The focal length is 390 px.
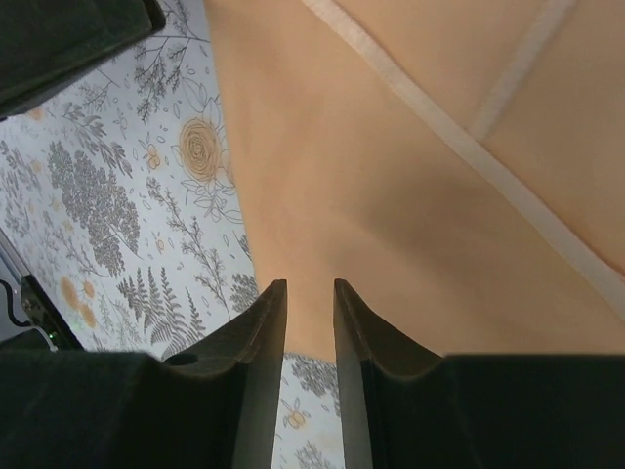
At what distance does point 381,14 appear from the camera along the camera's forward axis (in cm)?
15.6

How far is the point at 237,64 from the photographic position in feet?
0.68

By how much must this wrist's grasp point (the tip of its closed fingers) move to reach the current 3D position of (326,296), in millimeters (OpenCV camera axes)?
(9, 13, 64)

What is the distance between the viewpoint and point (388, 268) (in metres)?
0.19

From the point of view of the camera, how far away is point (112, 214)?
329 millimetres

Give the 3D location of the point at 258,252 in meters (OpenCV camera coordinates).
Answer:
(-0.033, 0.008, 0.236)

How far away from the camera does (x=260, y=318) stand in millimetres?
101

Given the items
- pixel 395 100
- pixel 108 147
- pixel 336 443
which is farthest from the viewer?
pixel 108 147

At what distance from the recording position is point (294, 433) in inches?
10.37

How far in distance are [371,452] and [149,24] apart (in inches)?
4.99

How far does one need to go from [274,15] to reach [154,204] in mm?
167

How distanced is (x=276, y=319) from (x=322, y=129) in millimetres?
111

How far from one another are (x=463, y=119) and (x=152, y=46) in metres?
0.20

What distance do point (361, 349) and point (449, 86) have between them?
116 millimetres

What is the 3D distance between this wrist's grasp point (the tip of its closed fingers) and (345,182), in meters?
0.06

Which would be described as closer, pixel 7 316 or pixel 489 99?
pixel 489 99

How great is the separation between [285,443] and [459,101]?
247mm

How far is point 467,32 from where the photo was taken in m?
0.14

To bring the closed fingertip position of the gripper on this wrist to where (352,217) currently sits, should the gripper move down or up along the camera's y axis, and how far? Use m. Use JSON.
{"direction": "up", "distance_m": 0.030}

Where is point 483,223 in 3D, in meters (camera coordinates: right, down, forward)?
(0.070, -0.006, 0.156)

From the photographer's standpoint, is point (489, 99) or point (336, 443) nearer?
point (489, 99)

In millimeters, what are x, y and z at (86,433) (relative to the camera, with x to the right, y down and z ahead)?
(-18, 15, 30)

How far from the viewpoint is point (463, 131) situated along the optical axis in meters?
0.15

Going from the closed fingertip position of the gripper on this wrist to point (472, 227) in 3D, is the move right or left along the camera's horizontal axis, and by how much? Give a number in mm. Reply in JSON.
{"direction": "right", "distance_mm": 67}

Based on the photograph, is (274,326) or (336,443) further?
(336,443)

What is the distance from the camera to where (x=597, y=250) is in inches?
5.34

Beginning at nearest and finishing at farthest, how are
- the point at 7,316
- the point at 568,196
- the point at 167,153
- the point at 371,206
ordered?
the point at 568,196 < the point at 371,206 < the point at 167,153 < the point at 7,316
